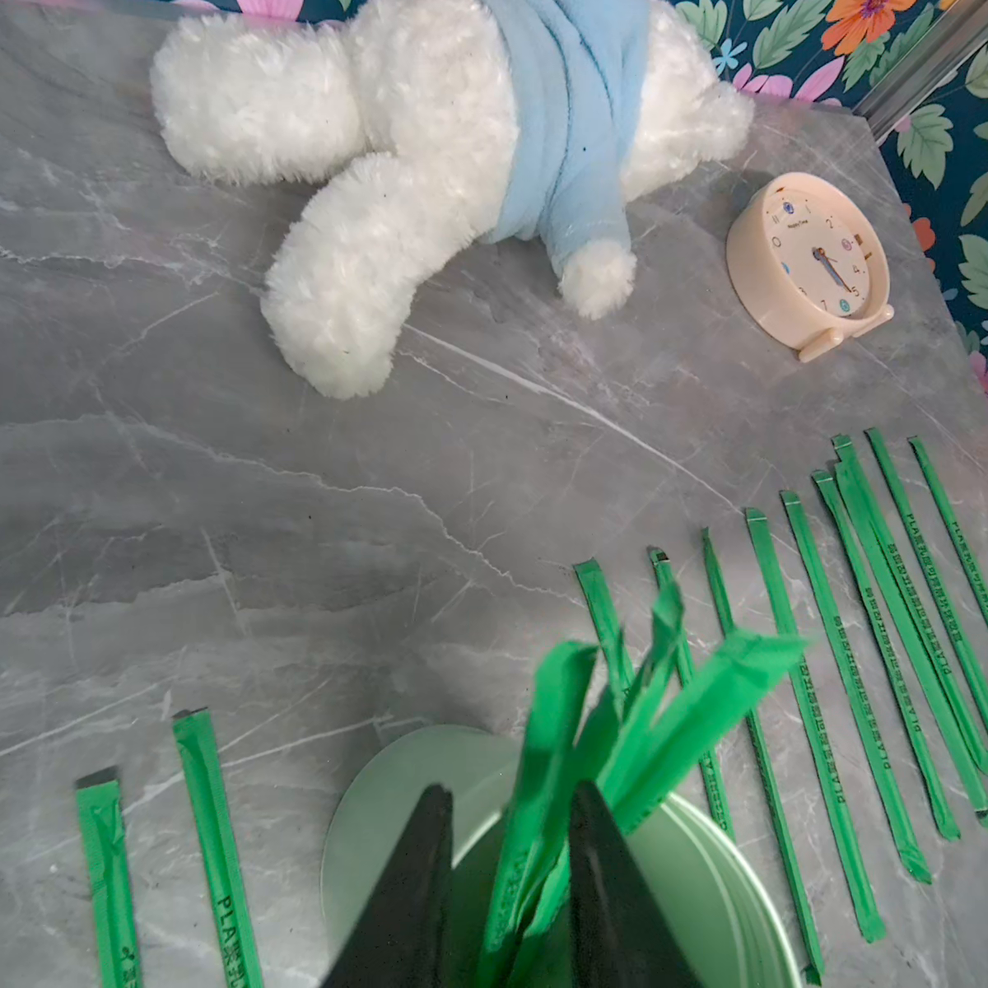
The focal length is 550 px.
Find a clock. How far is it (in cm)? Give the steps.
Pixel: (805, 255)
Opposite edges: (766, 184), (844, 339)
Apparent size = sqrt((844 - 766)**2 + (339 - 184)**2) = 174 px
True size ~ 12.4 cm
Depth = focal length * true size / apparent size = 550 * 12.4 / 174 = 39.2 cm
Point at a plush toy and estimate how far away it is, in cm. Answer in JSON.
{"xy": [492, 118], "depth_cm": 25.1}
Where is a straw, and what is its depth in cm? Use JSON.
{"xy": [937, 491], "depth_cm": 43.4}
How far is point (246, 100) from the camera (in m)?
0.256
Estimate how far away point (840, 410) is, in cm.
42.4
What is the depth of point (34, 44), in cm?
28.7
